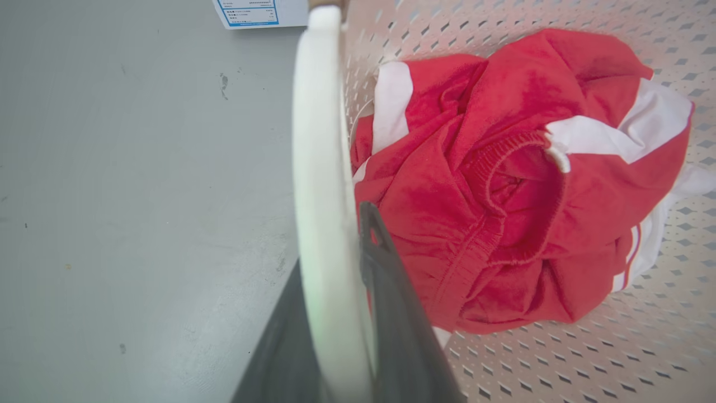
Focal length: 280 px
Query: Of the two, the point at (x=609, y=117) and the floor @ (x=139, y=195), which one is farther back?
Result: the floor @ (x=139, y=195)
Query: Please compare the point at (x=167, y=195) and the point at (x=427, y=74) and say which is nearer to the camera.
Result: the point at (x=427, y=74)
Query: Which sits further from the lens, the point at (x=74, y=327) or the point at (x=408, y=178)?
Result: the point at (x=74, y=327)
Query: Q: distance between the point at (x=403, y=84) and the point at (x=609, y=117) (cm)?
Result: ~15.1 cm
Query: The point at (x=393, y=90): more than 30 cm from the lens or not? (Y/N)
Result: N
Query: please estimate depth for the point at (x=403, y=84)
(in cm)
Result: ~20.2 cm
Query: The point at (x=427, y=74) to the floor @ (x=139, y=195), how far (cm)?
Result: ~26.2 cm
